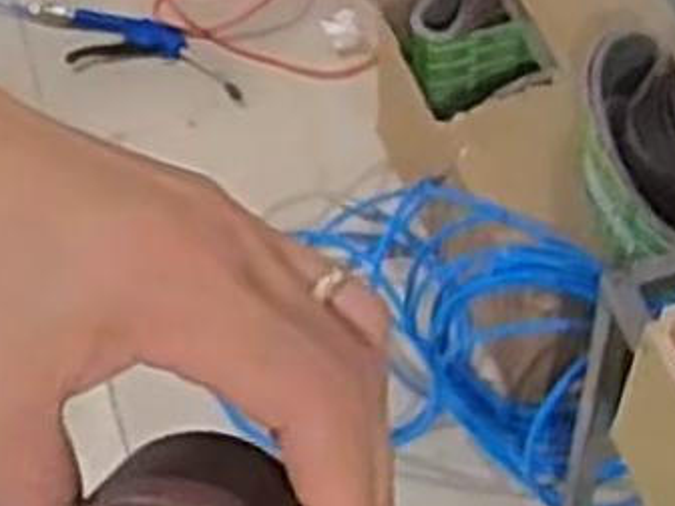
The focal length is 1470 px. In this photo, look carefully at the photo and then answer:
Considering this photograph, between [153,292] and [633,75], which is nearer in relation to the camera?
[153,292]

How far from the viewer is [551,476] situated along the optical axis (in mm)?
1432

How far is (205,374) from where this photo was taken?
1.072ft

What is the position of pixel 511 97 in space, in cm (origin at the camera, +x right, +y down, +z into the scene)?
(17.6, -15.8, 147.8)

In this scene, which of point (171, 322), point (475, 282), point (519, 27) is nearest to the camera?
point (171, 322)

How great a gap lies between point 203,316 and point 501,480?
113.8cm

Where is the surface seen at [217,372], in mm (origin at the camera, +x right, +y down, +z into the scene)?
(-26, 26, 325)

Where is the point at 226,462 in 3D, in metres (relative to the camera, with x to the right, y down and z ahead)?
(-0.026, 0.049, 0.349)

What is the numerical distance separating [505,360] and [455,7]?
0.373m

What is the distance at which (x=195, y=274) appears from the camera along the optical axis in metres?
0.326

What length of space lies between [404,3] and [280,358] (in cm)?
129.5

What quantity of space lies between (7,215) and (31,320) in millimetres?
24

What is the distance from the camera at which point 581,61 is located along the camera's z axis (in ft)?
4.795

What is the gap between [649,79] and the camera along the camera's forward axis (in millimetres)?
1377

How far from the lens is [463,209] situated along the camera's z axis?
54.52 inches

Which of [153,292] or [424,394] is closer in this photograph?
[153,292]

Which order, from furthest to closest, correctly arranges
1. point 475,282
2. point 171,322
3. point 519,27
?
point 519,27
point 475,282
point 171,322

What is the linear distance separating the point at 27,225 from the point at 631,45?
1118 mm

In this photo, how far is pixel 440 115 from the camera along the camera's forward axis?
148.7 cm

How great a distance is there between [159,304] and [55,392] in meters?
0.033

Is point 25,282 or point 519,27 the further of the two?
point 519,27

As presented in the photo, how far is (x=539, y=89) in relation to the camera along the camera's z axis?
1.462 metres

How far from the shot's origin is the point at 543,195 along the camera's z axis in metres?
1.434
